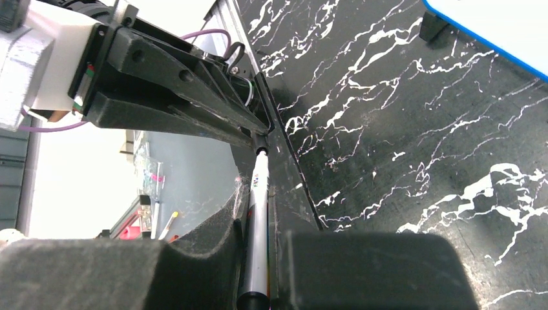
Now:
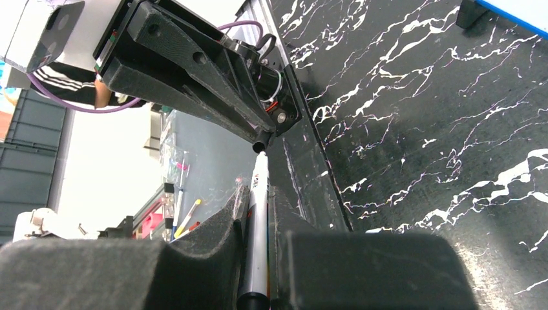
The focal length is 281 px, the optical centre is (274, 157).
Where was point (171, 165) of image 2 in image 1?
[146, 177]
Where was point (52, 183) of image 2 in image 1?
[21, 196]
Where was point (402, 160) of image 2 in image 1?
[374, 173]
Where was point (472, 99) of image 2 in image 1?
[437, 112]
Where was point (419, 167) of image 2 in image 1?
[390, 180]
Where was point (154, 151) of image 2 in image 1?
[131, 156]
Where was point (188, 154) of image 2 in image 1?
[162, 165]
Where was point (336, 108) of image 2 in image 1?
[307, 119]
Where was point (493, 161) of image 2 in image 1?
[459, 175]
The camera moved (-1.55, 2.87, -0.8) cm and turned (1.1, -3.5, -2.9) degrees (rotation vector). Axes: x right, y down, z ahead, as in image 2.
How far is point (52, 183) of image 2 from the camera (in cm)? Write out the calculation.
In image 1: (21, 196)
Lens distortion: small
Without the rotation = (21, 196) rotated by (-1.1, 3.5, 2.9) degrees = (48, 188)
Disparity in y = 188 - 183 = 5 px, too small to triangulate
Depth ≈ 187.3 cm
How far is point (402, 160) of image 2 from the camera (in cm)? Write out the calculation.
In image 1: (374, 173)
Lens distortion: small
Without the rotation = (374, 173) rotated by (-1.1, 3.5, 2.9) degrees = (393, 184)
Disparity in y = 184 - 160 = 24 px
Pixels from centre = 184 - 157 = 27 px
Depth = (focal length · move down - pixels from centre · move ahead) / disparity = (281 · 2.87 - 27 · (-0.8)) / 24 = (806.47 - (-21.6)) / 24 = 828.07 / 24 = 34.5 cm
